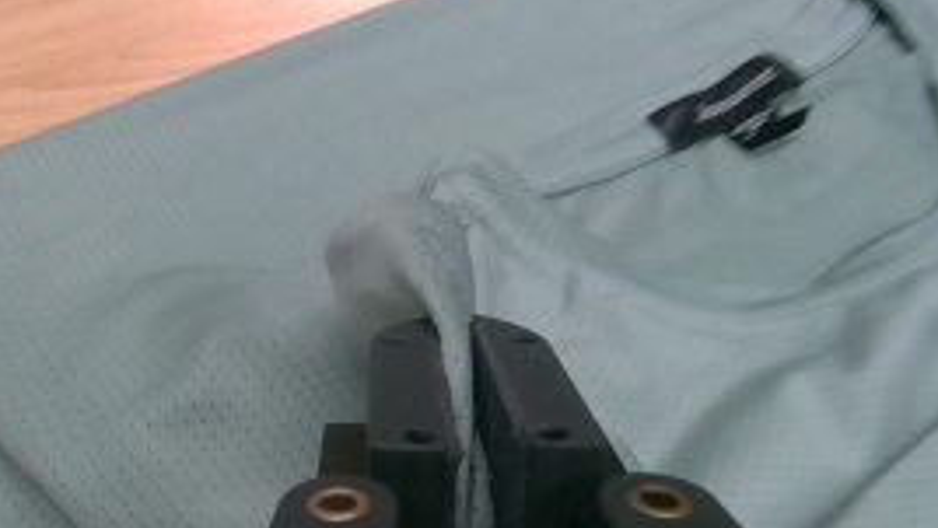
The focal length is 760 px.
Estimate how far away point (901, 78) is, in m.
0.25
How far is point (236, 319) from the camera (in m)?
0.17
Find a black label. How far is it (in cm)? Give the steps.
Pixel: (733, 103)
Opposite edges: (716, 85), (751, 150)
Apparent span = √((751 - 716)² + (150 - 85)²) = 74 px
Actual span ≈ 2.3 cm
Depth = focal length · actual span / apparent span = 760 · 2.3 / 74 = 23.6 cm
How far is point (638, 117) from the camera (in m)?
0.23
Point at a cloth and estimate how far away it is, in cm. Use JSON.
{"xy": [817, 302], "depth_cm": 19.5}
